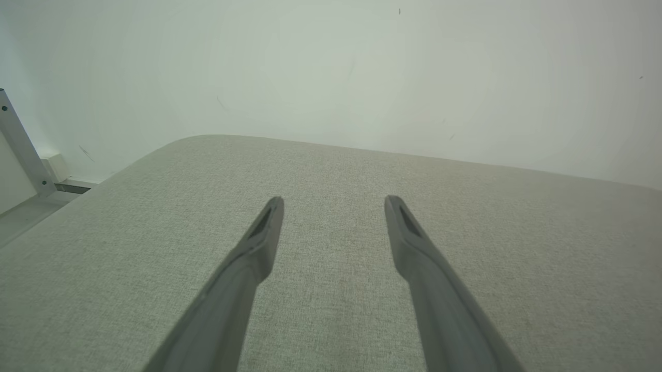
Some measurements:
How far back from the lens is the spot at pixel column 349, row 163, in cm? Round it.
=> 41
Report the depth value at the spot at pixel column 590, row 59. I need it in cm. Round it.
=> 51
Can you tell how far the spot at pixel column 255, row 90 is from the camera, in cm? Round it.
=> 62
